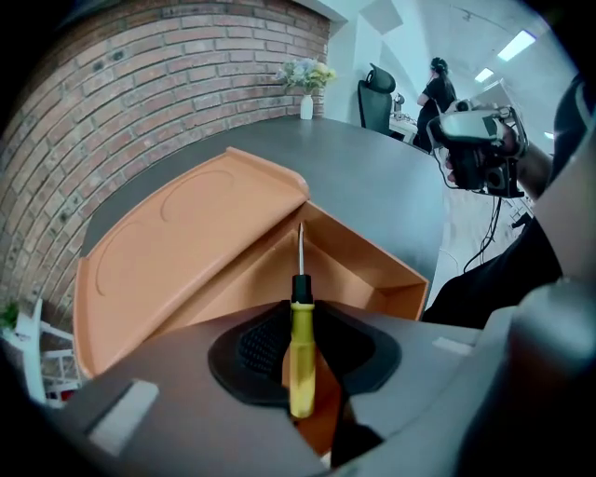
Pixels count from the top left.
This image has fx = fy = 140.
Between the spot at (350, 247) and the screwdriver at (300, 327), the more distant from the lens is the spot at (350, 247).
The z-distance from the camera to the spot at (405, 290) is 9.6 cm.
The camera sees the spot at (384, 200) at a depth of 21.9 cm.
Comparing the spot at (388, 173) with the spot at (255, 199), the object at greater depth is the spot at (388, 173).
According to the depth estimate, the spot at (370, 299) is 11.9 cm from the camera.
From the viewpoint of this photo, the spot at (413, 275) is 8.5 cm away.
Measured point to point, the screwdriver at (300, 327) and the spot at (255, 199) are 10.3 cm apart.
